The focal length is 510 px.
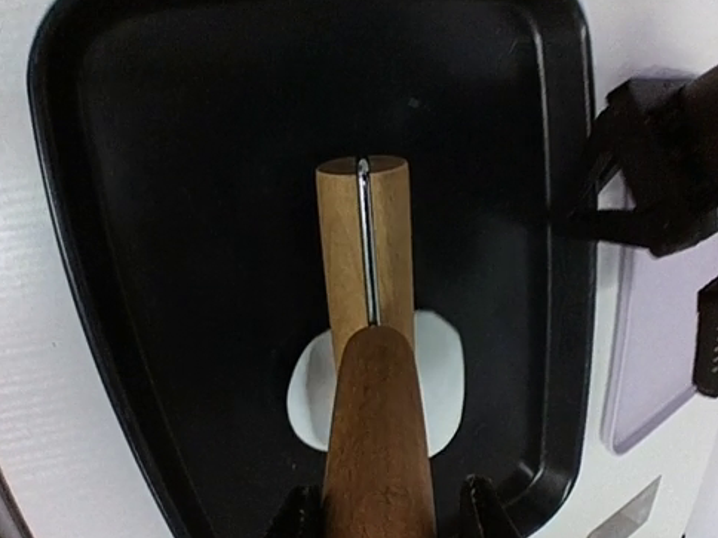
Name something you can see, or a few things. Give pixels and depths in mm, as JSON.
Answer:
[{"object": "wooden rolling pin", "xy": [364, 240], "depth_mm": 158}, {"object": "black tray", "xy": [180, 188], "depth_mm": 176}, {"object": "dough", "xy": [438, 383], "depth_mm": 250}]

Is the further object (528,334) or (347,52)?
(528,334)

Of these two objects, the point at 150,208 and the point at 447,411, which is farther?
the point at 447,411

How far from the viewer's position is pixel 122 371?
0.179m

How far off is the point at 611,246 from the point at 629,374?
0.118m

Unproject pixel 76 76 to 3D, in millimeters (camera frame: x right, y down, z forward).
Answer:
(-97, -64, 148)

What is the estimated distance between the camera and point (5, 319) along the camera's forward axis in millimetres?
154

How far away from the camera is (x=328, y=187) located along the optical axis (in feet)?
0.542

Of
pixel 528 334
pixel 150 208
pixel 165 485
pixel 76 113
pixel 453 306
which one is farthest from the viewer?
pixel 528 334

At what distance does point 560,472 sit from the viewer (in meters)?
0.319

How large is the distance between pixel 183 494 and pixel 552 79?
27.3 centimetres

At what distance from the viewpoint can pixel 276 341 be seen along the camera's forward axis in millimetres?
208

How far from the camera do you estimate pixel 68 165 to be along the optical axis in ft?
0.502

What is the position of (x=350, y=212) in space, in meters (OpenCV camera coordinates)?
(-0.003, -0.018, 0.160)

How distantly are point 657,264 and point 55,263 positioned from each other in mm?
385

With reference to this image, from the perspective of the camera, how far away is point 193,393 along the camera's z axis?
0.195 m

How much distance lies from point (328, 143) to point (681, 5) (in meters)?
0.327

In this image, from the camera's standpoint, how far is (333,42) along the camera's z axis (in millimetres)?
190
